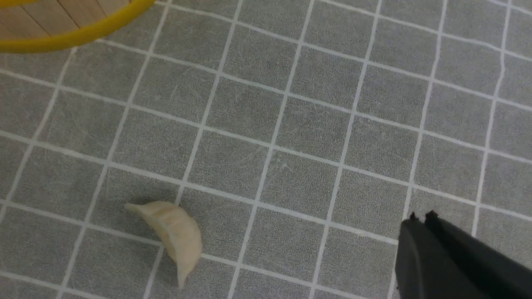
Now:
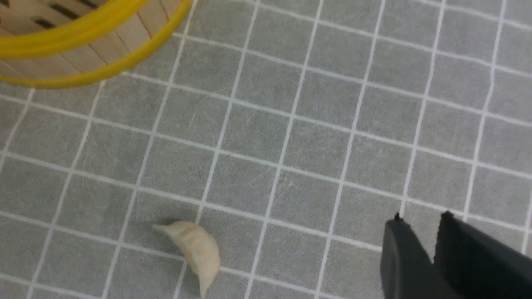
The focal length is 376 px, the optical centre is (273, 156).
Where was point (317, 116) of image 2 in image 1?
[314, 93]
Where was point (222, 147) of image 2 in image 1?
[207, 123]
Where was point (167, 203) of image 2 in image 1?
[141, 182]
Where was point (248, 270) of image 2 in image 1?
[235, 259]
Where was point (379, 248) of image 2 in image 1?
[386, 240]
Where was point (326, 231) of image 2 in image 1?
[324, 217]
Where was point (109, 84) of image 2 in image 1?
[81, 51]
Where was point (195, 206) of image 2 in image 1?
[175, 186]
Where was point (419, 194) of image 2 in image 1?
[427, 182]
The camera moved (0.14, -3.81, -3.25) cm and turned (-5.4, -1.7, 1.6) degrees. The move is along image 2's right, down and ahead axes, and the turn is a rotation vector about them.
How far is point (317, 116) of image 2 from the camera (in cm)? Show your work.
Same point in image 1: (314, 93)
Lens distortion: small
Without the rotation = (314, 93) rotated by (5.4, 1.7, -1.6) degrees = (324, 54)
Shift in y = 54 − 116 = -62 px
Pixels from centre = 54 − 156 = -102 px
Depth = (focal length × move down − pixels from centre × move ahead) / shift = (376 × (-3.81) − (-102) × (-3.25)) / (-62) = (-1432.56 − 331.5) / (-62) = -1764.06 / (-62) = 28.5 cm
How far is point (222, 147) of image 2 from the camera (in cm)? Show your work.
Same point in image 1: (207, 123)
Lens distortion: small
Without the rotation = (207, 123) rotated by (5.4, 1.7, -1.6) degrees = (216, 89)
Shift in y = 89 − 147 = -58 px
Pixels from centre = 89 − 156 = -67 px
Depth = (focal length × move down − pixels from centre × move ahead) / shift = (376 × (-3.81) − (-67) × (-3.25)) / (-58) = (-1432.56 − 217.75) / (-58) = -1650.31 / (-58) = 28.5 cm
